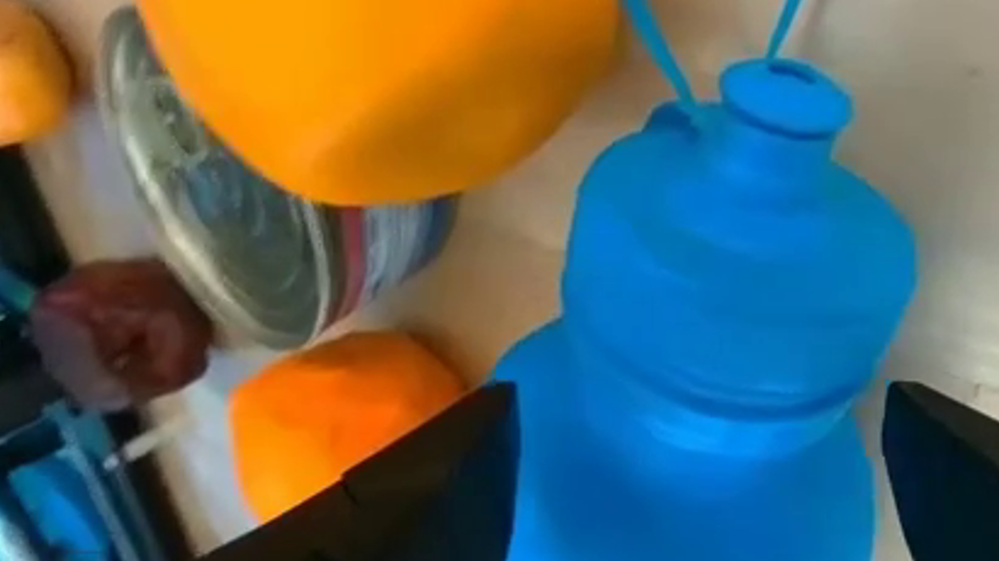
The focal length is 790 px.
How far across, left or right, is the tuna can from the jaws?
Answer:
left: 8.6 cm
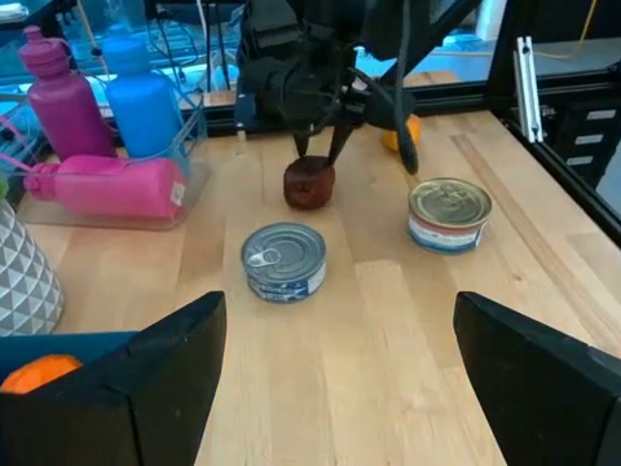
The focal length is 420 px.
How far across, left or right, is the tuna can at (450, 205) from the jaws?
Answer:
right: 15.3 cm
